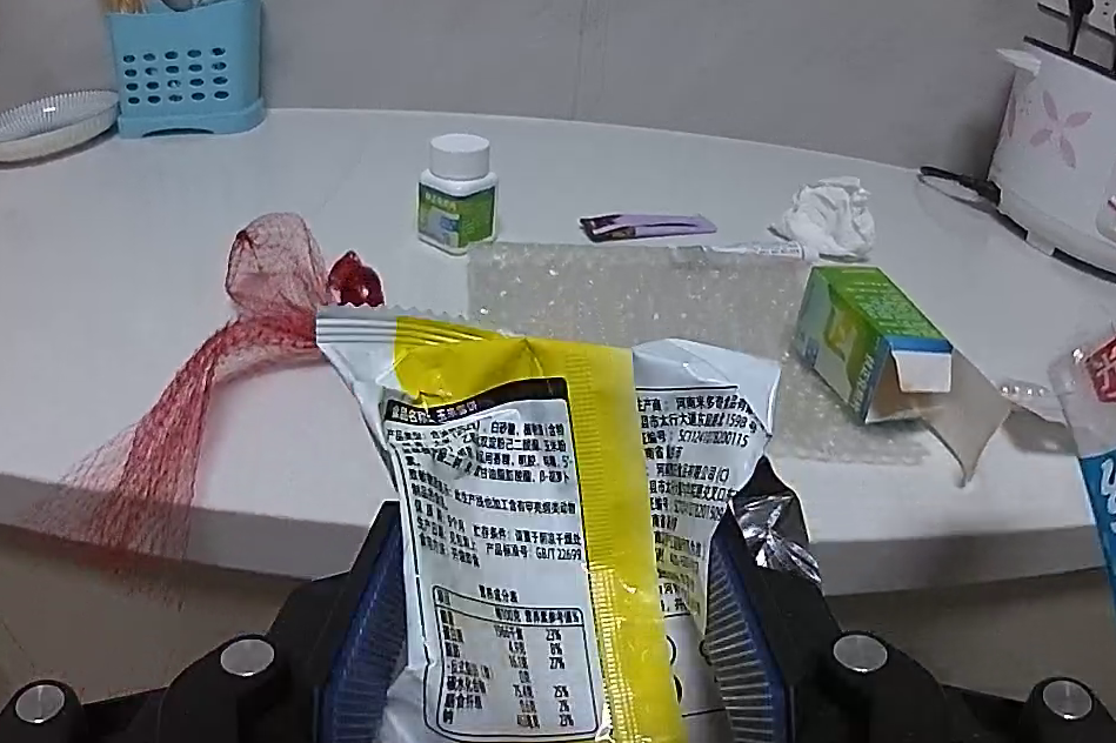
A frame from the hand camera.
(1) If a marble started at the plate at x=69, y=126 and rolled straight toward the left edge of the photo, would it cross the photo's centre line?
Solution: no
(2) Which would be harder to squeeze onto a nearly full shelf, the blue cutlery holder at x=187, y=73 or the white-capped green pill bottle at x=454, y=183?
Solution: the blue cutlery holder
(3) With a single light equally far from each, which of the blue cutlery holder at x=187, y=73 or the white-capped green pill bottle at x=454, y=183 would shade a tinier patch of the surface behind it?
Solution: the white-capped green pill bottle
